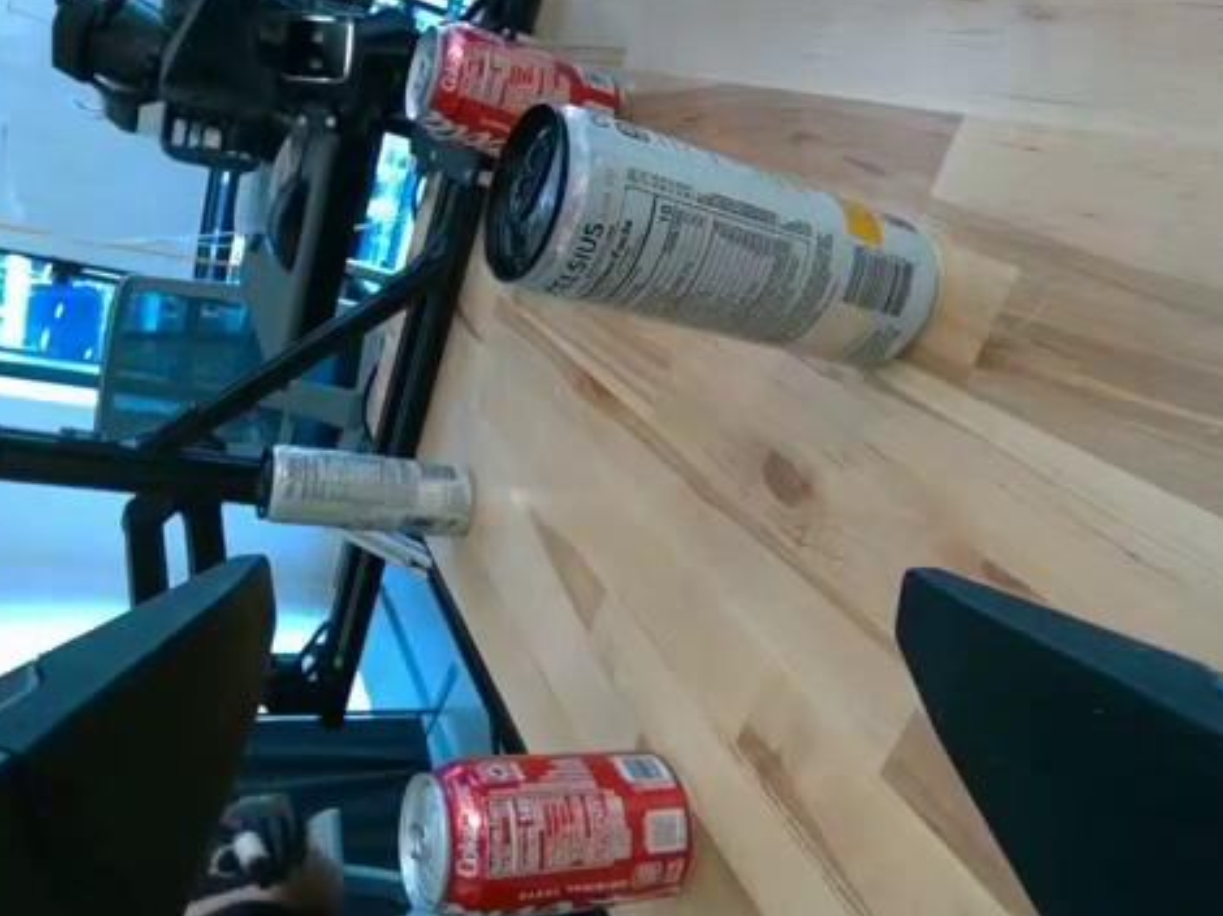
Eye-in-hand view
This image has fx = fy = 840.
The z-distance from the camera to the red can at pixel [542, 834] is 34.8 cm.
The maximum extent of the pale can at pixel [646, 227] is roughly 16.4 cm.
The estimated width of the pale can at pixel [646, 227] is 5.4 cm.
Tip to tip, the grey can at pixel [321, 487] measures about 16.4 cm.
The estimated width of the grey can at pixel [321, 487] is 5.6 cm.
